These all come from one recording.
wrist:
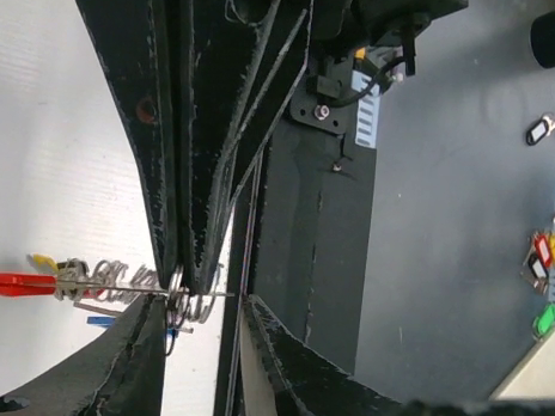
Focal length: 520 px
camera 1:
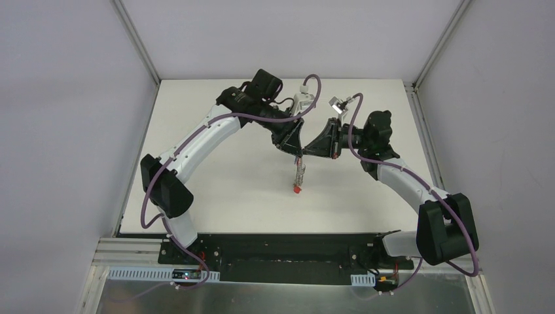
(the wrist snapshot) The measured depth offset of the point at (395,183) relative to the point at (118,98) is 46.0 cm.
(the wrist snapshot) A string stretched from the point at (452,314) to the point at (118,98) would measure 57.1 cm.
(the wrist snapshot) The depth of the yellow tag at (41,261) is 35.0 cm.
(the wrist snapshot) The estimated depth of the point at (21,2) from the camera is 35.8 cm.
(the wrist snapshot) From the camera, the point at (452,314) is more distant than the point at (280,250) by 13.6 cm.
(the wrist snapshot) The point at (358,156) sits 54.1 cm from the camera.
